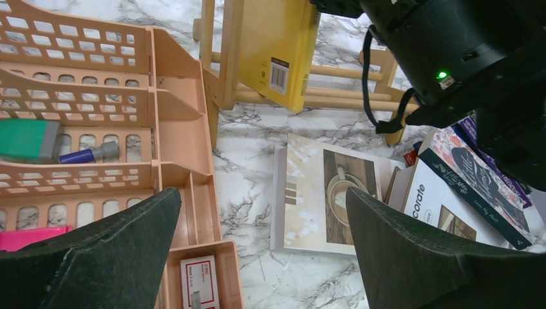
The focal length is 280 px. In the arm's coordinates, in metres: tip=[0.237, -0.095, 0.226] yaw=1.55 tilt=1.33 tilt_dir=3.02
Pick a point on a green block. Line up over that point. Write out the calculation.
Green block: pixel (26, 138)
Going straight down, the gripper lands at: (197, 242)
Offset right in the picture ≈ -0.183 m
Offset up in the picture ≈ 0.089 m
Picture right, in the arm's axes = (cos(yaw), sin(yaw)) = (cos(1.55), sin(1.55)) = (0.021, 1.000)
Picture up, in the arm's axes = (-sin(yaw), cos(yaw)) = (-1.000, 0.021)
Move = offset right · picture right + offset up · picture up = -0.183 · (0.021, 1.000) + 0.089 · (-1.000, 0.021) = (-0.093, -0.181) m
Goal = tip + move = (0.237, -0.095) + (-0.093, -0.181) = (0.144, -0.276) m
Distance to move = √((-0.093)² + (-0.181)²) = 0.203 m
Already lined up (within 0.02 m)? 0.203 ≥ 0.02, so no
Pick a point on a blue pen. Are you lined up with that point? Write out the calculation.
Blue pen: pixel (84, 154)
Going straight down, the gripper lands at: (197, 242)
Offset right in the picture ≈ -0.133 m
Offset up in the picture ≈ 0.083 m
Picture right, in the arm's axes = (cos(yaw), sin(yaw)) = (cos(1.55), sin(1.55)) = (0.021, 1.000)
Picture up, in the arm's axes = (-sin(yaw), cos(yaw)) = (-1.000, 0.021)
Move = offset right · picture right + offset up · picture up = -0.133 · (0.021, 1.000) + 0.083 · (-1.000, 0.021) = (-0.086, -0.131) m
Goal = tip + move = (0.237, -0.095) + (-0.086, -0.131) = (0.151, -0.226) m
Distance to move = √((-0.086)² + (-0.131)²) = 0.157 m
Lined up (within 0.02 m)? 0.157 ≥ 0.02, so no
